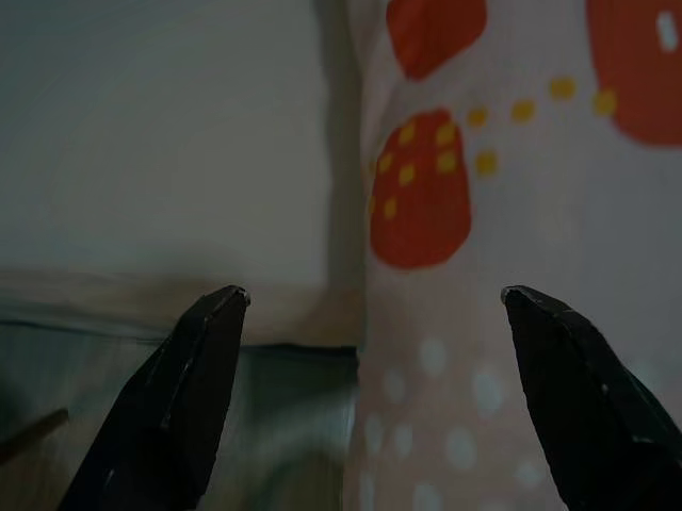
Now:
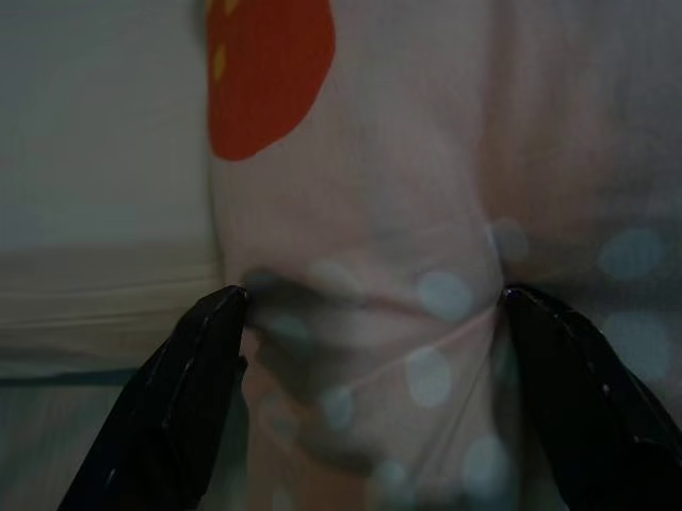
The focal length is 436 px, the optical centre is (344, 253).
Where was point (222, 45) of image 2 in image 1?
[381, 210]
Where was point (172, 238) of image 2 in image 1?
[302, 280]
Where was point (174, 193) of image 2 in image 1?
[306, 249]
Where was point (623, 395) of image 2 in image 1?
on the gripper
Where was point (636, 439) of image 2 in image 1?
on the gripper
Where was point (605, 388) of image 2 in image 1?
on the gripper
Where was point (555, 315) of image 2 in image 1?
on the gripper
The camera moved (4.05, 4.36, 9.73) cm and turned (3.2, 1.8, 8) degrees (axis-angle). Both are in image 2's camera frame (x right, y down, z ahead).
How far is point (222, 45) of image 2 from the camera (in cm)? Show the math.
Same point in image 1: (381, 210)
Lens distortion: small
Corrected for the turn = (381, 210) rotated by (-3.2, -1.8, -8) degrees = (363, 231)
Parallax in y = 231 - 45 = 186 px
Pixels from centre = 231 - 253 = -22 px
Depth = (focal length * move down - pixels from centre * move ahead) / parallax = (436 * 4.36 - (-22) * 9.73) / 186 = (1900.96 - (-214.06)) / 186 = 2115.02 / 186 = 11.4 cm
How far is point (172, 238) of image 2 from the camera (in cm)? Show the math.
Same point in image 1: (302, 280)
Lens distortion: small
Corrected for the turn = (302, 280) rotated by (-3.2, -1.8, -8) degrees = (294, 311)
Parallax in x = 294 - 172 = 122 px
Pixels from centre = 294 - 344 = -50 px
Depth = (focal length * move right - pixels from centre * move ahead) / parallax = (436 * 4.05 - (-50) * 9.73) / 122 = (1765.8 - (-486.5)) / 122 = 2252.3 / 122 = 18.5 cm
